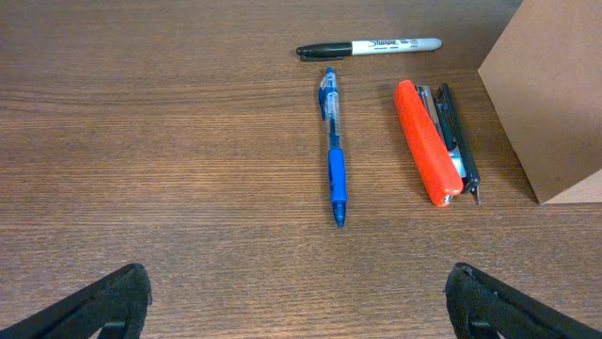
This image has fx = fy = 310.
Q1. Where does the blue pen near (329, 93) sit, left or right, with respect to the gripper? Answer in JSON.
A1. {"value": "right"}

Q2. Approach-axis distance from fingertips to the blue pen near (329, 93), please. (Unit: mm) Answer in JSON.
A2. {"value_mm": 183}

